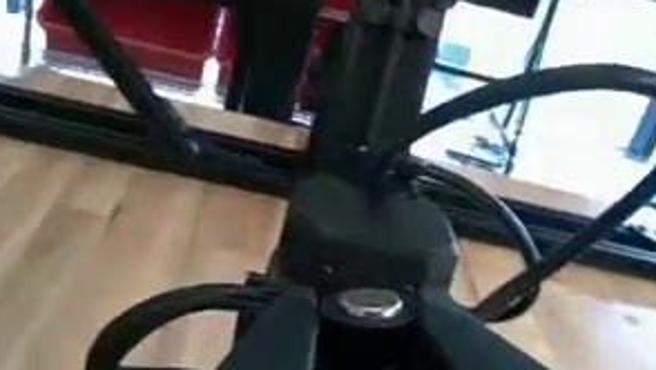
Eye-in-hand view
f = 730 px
the spot at (280, 163) camera range: 0.692 m
distance camera to the spot at (119, 177): 0.625 m
the spot at (558, 47) or the spot at (384, 59) in front: The spot at (384, 59)
